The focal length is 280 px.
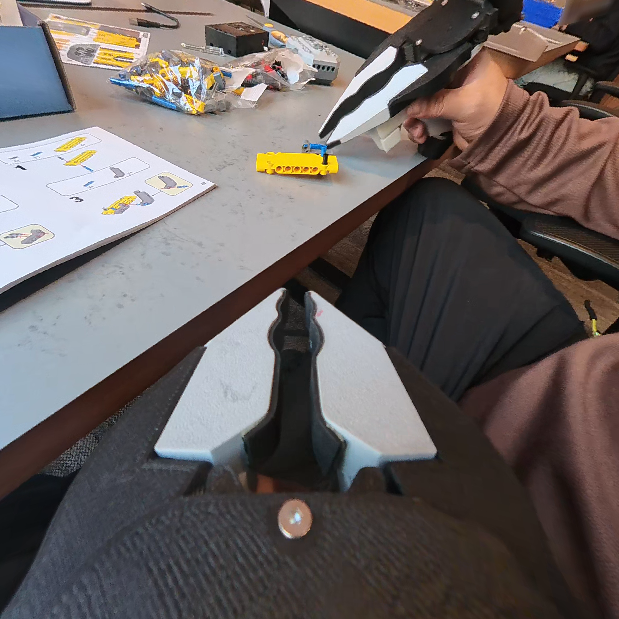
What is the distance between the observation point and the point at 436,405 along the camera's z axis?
0.248 feet

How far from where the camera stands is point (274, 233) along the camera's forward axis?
0.686ft

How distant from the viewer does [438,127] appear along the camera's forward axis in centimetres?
33.5

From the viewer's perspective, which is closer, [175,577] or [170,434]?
[175,577]

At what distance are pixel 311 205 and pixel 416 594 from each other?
241 millimetres

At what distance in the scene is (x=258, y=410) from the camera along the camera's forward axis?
7.2 cm

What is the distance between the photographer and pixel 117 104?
0.283 metres

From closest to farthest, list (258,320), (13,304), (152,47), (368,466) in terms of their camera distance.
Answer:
(368,466)
(258,320)
(13,304)
(152,47)

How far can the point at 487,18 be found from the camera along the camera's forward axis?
0.250 metres

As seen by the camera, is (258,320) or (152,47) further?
(152,47)

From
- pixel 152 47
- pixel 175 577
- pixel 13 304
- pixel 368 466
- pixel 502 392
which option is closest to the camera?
pixel 175 577

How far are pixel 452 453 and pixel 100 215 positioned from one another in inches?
8.58

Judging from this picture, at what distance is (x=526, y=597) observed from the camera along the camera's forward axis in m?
0.041

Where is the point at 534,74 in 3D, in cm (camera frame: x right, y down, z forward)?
(150.6, -157.5, 204.7)

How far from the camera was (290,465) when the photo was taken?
0.203 metres

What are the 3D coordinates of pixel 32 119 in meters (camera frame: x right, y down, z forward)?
(-0.233, -0.158, 0.235)

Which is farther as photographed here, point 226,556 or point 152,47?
point 152,47

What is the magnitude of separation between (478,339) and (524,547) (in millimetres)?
256

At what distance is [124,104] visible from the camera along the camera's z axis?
28.6cm

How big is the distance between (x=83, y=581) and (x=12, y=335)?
5.27 inches

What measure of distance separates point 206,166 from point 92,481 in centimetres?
25.2

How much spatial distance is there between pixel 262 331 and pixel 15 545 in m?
0.149

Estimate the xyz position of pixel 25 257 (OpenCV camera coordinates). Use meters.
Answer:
(-0.143, -0.026, 0.139)
